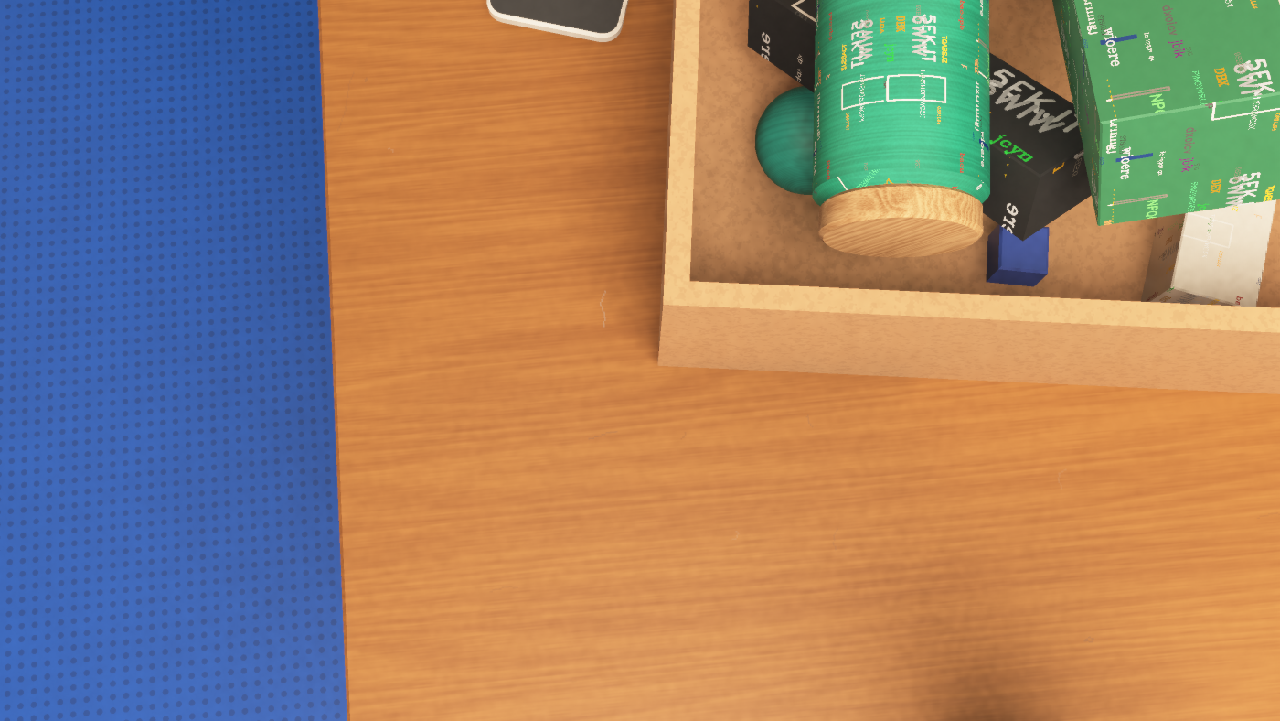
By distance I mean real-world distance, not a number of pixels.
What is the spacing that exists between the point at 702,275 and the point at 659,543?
0.475 feet

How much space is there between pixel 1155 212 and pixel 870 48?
0.453 ft

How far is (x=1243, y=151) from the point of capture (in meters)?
0.50

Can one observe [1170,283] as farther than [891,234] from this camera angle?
Yes

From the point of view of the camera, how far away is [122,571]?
1.29 metres

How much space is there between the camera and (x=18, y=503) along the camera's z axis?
1302 millimetres

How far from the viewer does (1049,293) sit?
0.68 m

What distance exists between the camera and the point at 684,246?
562 mm

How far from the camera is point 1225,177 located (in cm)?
51.0

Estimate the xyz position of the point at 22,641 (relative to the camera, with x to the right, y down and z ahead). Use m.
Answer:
(-0.620, 0.282, 1.271)

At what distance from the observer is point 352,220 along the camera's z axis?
2.264 ft

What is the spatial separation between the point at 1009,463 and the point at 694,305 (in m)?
0.21

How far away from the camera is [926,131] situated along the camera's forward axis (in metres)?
0.53

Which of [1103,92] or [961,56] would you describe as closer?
[1103,92]

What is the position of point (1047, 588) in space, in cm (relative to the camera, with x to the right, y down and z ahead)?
(20.8, 11.7, 64.7)

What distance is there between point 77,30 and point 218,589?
0.65 metres
